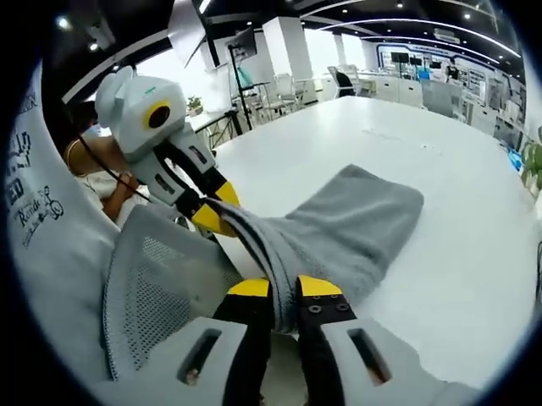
The camera depth at the spot at pixel [184, 281] is 19.8 centimetres.
The camera depth at the spot at pixel [324, 144] is 52.2 centimetres.
The camera depth at the spot at pixel [251, 85] is 168.5 centimetres.
The camera depth at the spot at pixel [153, 233] is 20.1 centimetres.
The camera depth at the spot at pixel [371, 85] is 227.1 centimetres.
